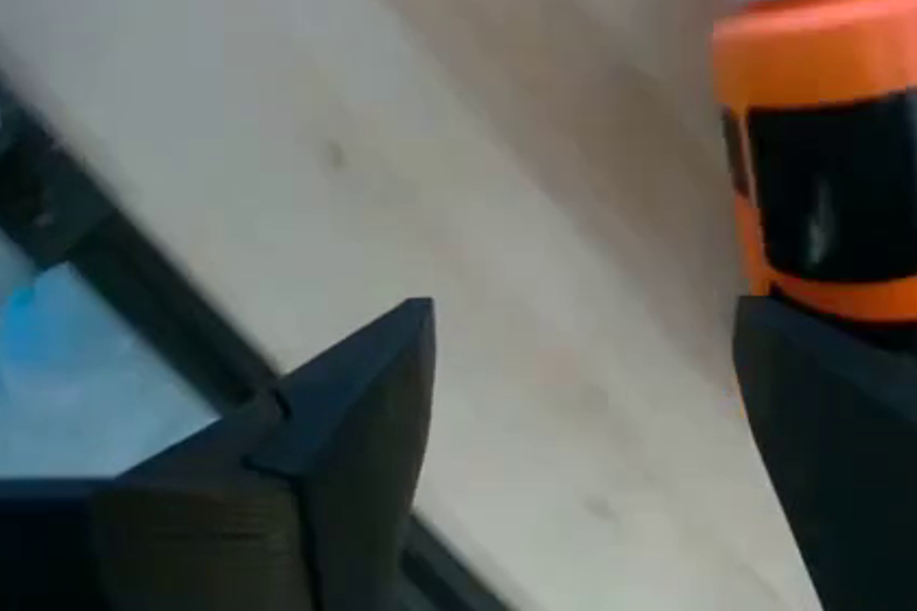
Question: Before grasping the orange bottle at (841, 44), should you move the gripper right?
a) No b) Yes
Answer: b

